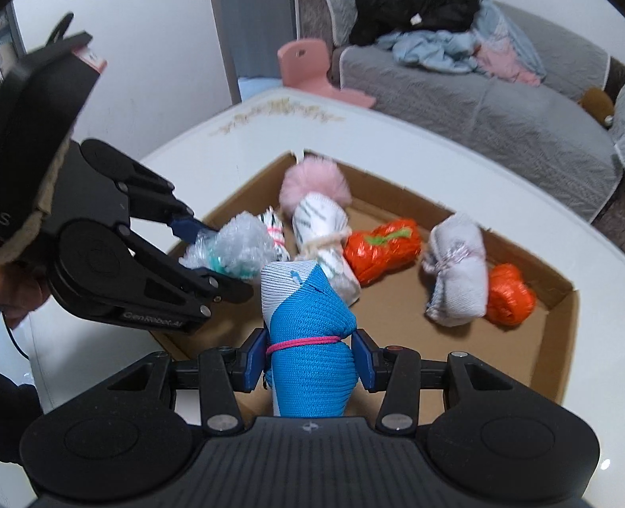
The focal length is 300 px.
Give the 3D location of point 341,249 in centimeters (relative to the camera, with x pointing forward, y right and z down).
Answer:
(21.4, 2.1, -0.4)

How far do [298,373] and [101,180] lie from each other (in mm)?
138

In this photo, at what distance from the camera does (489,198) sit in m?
0.29

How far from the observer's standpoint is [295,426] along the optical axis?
56 mm

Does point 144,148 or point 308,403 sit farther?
point 144,148

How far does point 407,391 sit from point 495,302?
0.16m

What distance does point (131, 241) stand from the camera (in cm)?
12.2

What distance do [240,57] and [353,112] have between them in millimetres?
1777

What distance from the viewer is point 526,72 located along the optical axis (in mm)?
742

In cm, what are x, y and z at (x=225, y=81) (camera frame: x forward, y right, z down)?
(113.9, -39.3, -78.9)

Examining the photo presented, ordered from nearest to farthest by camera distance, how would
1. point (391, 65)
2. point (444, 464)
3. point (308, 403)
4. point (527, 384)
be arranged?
1. point (444, 464)
2. point (308, 403)
3. point (527, 384)
4. point (391, 65)

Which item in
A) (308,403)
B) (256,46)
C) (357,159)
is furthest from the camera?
(256,46)

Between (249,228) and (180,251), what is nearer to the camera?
(249,228)

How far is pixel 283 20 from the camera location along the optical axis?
4.281ft

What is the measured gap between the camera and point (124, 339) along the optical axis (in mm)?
216

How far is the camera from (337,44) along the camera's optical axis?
915mm

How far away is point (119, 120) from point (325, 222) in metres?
1.11

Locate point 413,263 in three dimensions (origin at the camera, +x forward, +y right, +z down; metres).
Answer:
(0.237, 0.084, 0.008)

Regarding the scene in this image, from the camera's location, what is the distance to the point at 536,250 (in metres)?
0.25

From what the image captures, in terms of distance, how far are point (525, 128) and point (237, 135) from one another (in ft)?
2.63

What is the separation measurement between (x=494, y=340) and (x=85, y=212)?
271 mm

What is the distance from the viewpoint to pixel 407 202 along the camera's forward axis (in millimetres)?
247

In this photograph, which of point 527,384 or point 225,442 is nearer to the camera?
point 225,442
